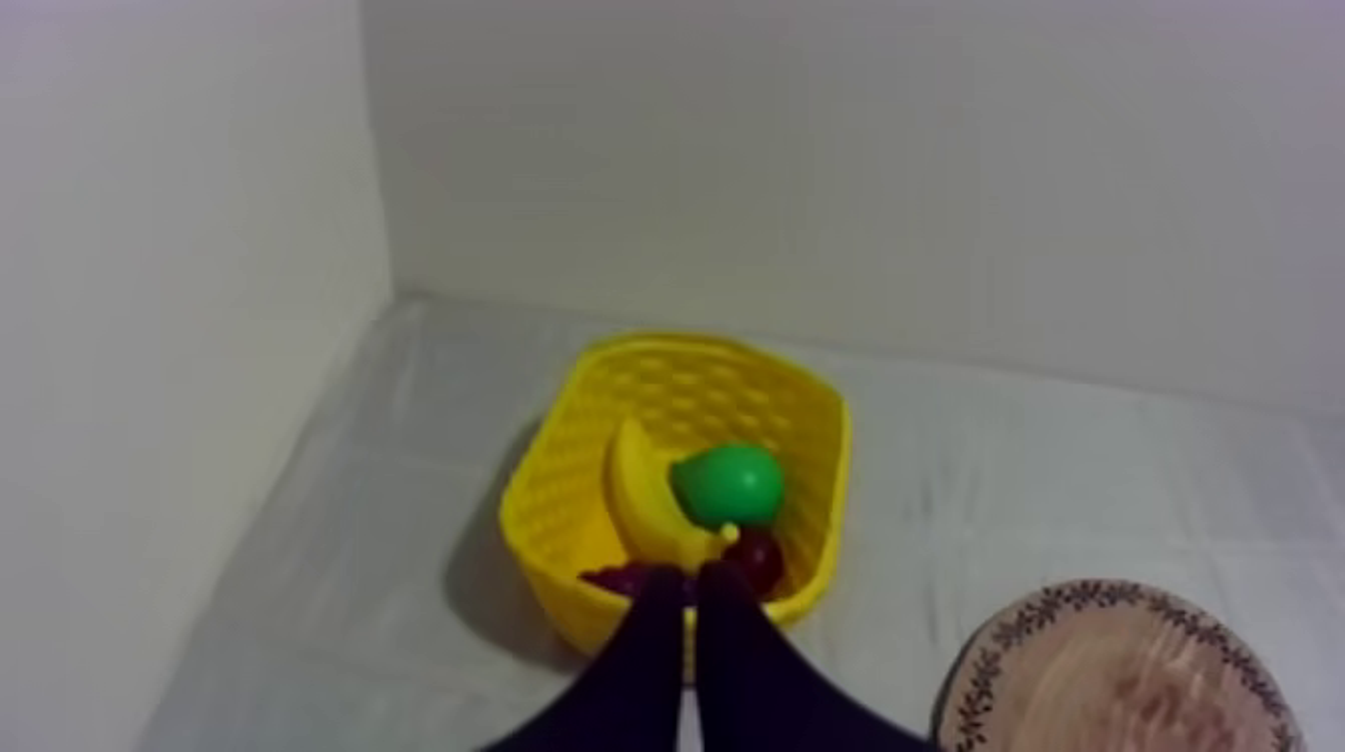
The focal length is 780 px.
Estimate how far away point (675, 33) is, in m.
0.581
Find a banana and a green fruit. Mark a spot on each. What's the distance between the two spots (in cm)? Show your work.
Banana: pixel (665, 541), depth ≈ 52.7 cm
Green fruit: pixel (725, 479), depth ≈ 52.2 cm
Offset in the image plane ≈ 6.0 cm
Depth offset = 52.7 - 52.2 = 0.5 cm
Total distance = sqrt(offset in the image plane^2 + depth offset^2) = sqrt(6.0^2 + 0.5^2) = 6.0 cm
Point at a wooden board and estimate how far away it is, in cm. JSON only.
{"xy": [1103, 669], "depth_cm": 45.9}
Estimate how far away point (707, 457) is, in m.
0.536
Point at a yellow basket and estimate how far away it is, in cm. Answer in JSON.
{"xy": [711, 393], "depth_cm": 57.6}
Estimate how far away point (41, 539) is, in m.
0.308
